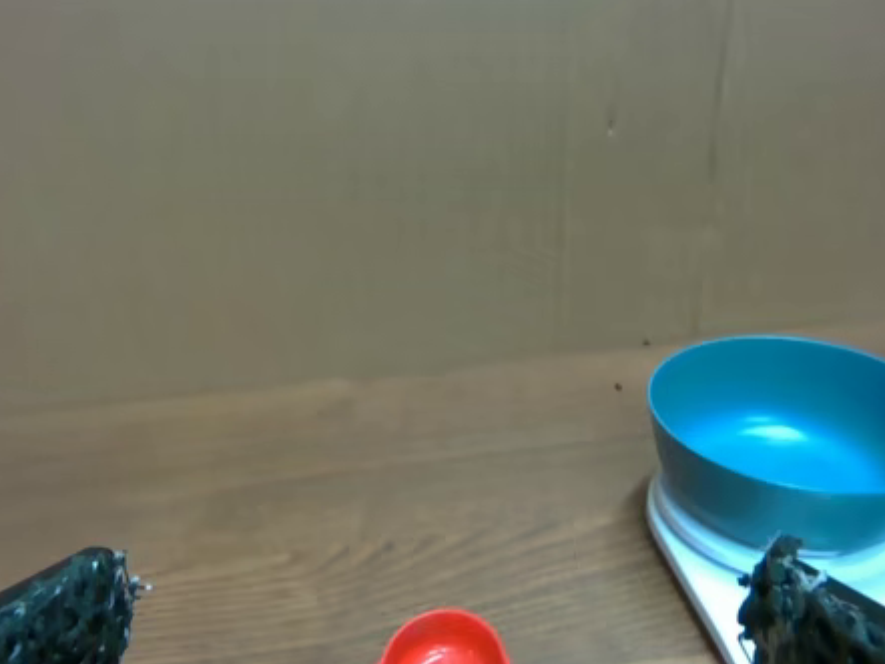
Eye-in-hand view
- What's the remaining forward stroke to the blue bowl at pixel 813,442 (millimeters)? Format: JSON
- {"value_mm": 298}
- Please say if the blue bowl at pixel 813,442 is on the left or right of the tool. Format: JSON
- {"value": "right"}
